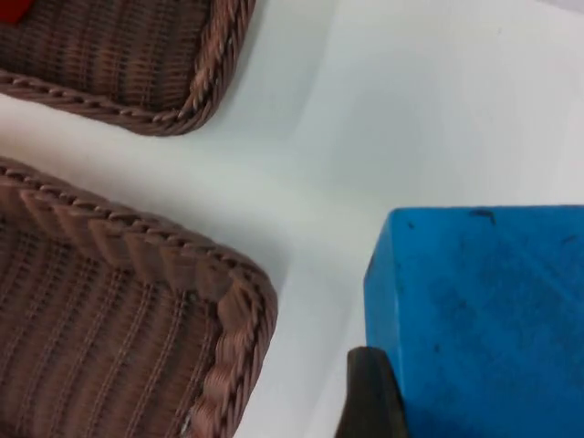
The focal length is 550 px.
* **the surface at 401,392 depth estimate:** 9.6 cm
* **the blue cube at 478,320 / the surface at 78,73 distance:** 37.1 cm
* **the surface at 78,73 vs the blue cube at 478,320 nearer:** the blue cube at 478,320
